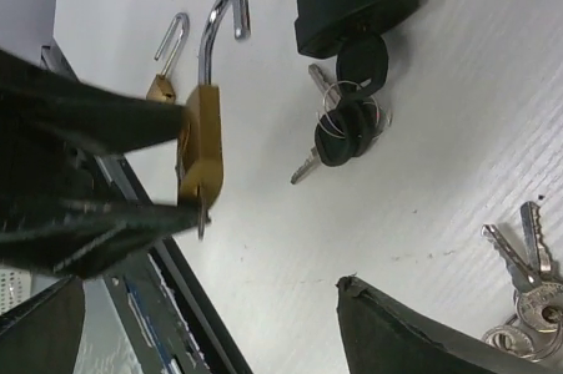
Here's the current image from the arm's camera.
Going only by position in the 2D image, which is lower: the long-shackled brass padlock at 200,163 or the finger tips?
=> In the 2D image, the finger tips appear lower than the long-shackled brass padlock at 200,163.
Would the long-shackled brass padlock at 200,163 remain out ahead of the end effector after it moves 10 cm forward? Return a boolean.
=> False
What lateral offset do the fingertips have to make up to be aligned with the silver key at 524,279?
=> About 114 mm right, I think.
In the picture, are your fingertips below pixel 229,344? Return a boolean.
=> False.
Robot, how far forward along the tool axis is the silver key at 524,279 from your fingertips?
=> It's 15 mm.
